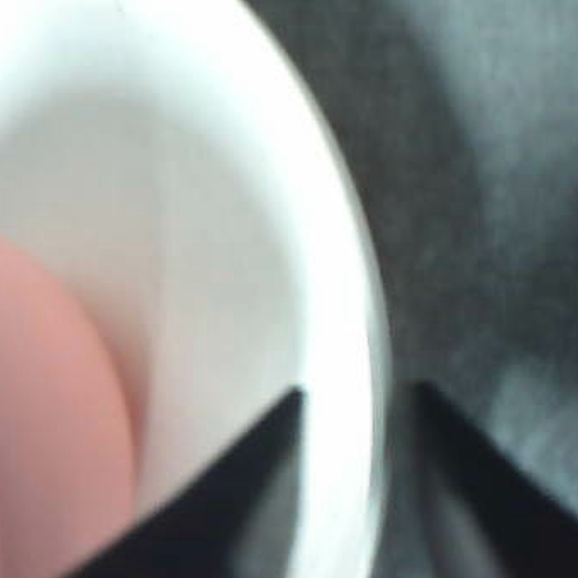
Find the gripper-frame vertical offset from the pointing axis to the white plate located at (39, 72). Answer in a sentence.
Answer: The up/down offset of the white plate located at (39, 72) from the tool axis, in the gripper's own frame, is 43 mm up.
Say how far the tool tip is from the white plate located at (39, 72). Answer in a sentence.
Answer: The distance from the fingertips to the white plate located at (39, 72) is 104 mm.
